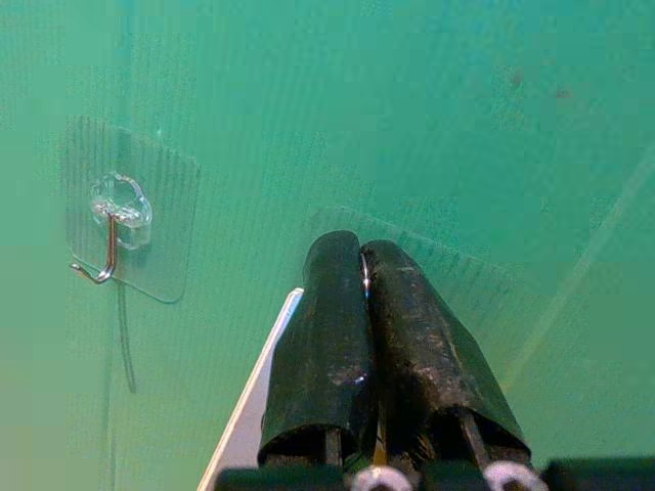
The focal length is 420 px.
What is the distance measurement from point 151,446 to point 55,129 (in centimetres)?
14.2

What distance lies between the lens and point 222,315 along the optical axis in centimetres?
14.6

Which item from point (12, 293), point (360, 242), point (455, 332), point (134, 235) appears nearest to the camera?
point (455, 332)

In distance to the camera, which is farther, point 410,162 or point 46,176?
point 46,176

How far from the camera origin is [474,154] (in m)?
0.098

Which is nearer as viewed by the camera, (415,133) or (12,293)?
(415,133)

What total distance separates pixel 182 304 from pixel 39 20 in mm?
102

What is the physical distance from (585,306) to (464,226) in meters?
0.035

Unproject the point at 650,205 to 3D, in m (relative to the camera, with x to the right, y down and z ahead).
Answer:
(0.070, -0.008, 0.088)

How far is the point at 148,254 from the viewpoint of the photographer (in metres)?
0.149

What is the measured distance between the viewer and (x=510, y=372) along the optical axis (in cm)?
11.3

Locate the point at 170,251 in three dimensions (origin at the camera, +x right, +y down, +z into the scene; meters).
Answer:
(-0.055, 0.004, 0.144)

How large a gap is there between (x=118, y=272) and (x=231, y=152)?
0.241ft

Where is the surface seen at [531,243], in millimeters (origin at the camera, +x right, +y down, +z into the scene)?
(50, 1, 100)

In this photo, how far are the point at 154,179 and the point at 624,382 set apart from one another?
0.147m

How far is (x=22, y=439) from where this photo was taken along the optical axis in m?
0.234

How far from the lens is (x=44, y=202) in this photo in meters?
0.158

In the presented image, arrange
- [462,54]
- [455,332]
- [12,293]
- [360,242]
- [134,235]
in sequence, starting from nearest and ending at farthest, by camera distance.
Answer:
[455,332]
[462,54]
[360,242]
[134,235]
[12,293]

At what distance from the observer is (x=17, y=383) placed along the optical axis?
21.4 cm

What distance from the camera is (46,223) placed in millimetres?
162

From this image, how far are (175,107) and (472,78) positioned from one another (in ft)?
0.276

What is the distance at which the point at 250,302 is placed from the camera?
5.46 inches

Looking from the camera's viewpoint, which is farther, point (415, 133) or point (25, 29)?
point (25, 29)
